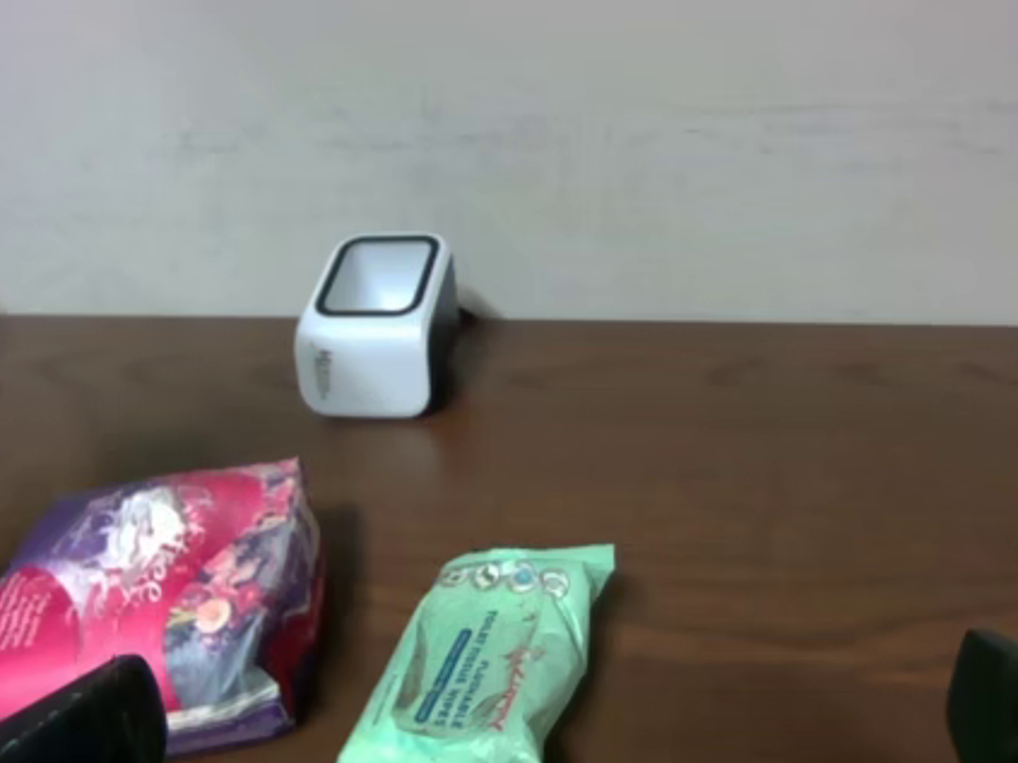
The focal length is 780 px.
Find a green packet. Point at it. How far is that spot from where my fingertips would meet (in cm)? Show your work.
Where the fingertips would meet: at (537, 717), depth ≈ 9.5 cm
Green packet: at (484, 670), depth ≈ 28.0 cm
Ahead = object depth - fingertip depth = 28.0 - 9.5 = 18.5 cm
Right of the fingertips ≈ -1.9 cm
Down from the fingertips ≈ 5.1 cm
Distance = √(ahead² + right² + down²) = √(18.5² + (-1.9)² + 5.1²) = 19.3 cm
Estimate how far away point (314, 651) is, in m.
0.329
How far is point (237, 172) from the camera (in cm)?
60.4
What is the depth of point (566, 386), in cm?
52.4
